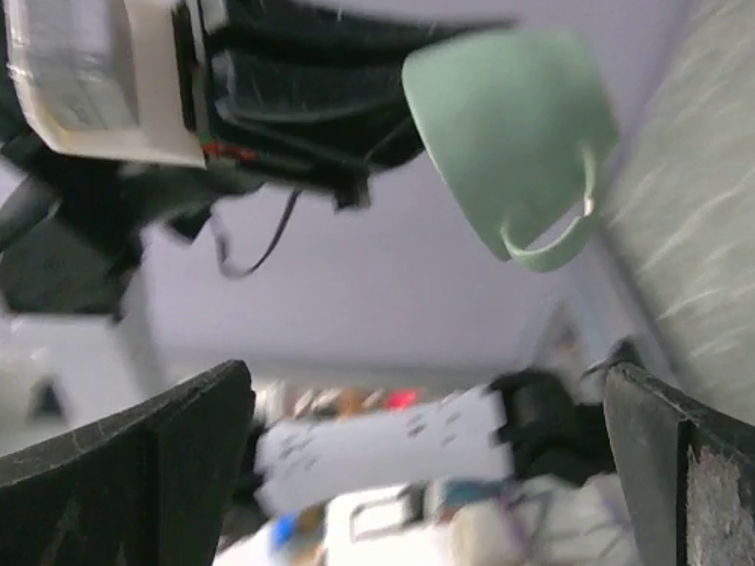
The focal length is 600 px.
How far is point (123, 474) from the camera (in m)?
0.086
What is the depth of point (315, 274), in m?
0.727
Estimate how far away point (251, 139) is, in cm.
22.8
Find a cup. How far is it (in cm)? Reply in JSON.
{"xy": [509, 132], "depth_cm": 20.5}
